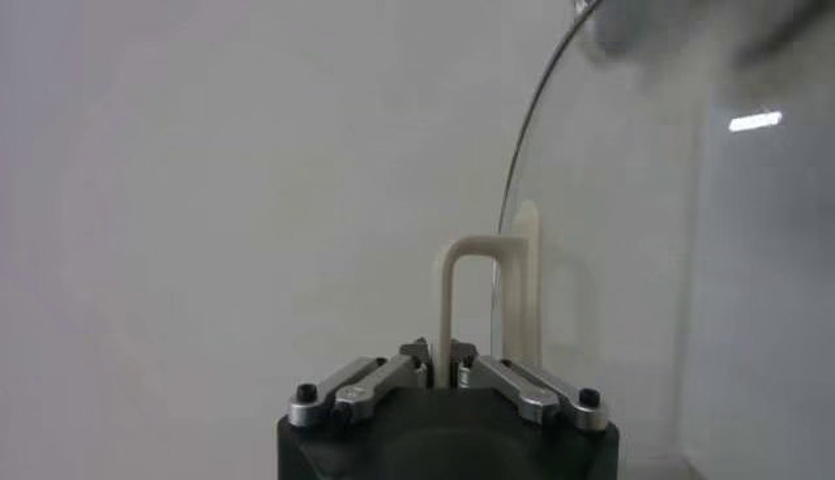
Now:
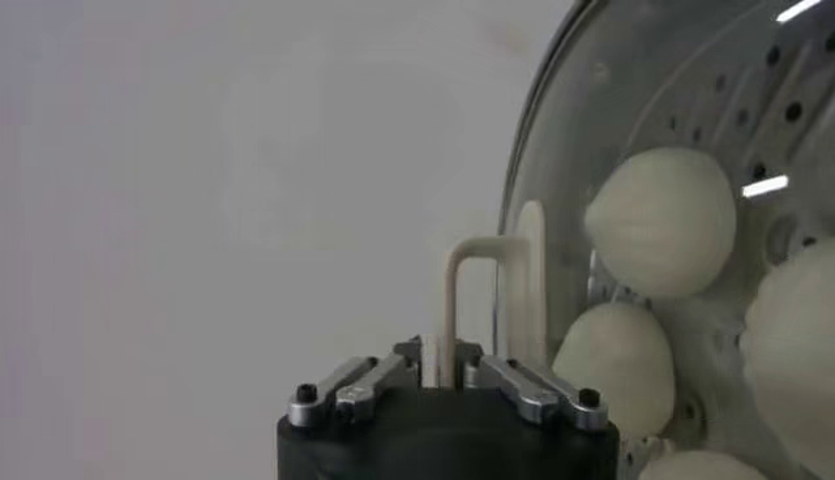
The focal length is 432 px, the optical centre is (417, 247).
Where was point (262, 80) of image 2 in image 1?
out of view
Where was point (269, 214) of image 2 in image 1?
out of view
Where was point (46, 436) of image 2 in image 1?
[220, 118]
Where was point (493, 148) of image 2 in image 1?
out of view
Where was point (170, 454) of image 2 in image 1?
[309, 133]
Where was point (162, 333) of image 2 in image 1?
[296, 41]
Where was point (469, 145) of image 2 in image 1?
out of view
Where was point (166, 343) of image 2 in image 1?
[300, 49]
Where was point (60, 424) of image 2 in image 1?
[229, 110]
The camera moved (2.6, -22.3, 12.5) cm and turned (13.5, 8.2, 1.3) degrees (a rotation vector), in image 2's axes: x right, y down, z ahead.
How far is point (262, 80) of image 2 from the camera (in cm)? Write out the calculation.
Same point in image 1: out of view, so can't triangulate
Estimated depth ~ 52.7 cm
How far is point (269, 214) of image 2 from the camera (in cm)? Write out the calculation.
Same point in image 1: out of view, so can't triangulate
Estimated depth ~ 48.8 cm
